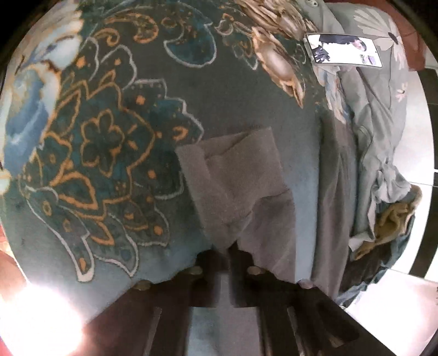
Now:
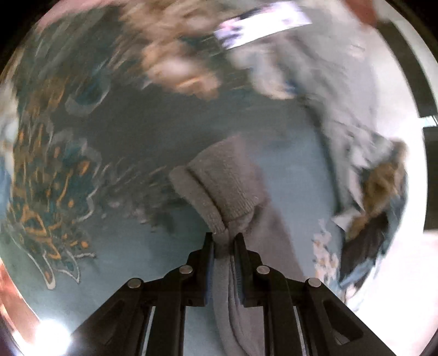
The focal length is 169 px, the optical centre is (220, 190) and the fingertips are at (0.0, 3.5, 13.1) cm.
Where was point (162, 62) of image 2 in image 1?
[266, 51]
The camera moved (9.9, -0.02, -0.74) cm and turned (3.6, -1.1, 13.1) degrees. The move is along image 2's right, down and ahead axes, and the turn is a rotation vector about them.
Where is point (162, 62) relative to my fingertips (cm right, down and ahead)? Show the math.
Same point in image 1: (266, 51)
Lens distortion: too large to triangulate
Depth by eye: about 16.9 cm
Right of the camera: about -7.9 cm
Down from the camera: about -17.2 cm
Offset = (right, down, depth) - fingertips = (-7.9, -17.2, 16.9) - (0.0, 3.5, 13.1) = (-7.9, -20.7, 3.8) cm
Would closing now pinch that exact spot? no
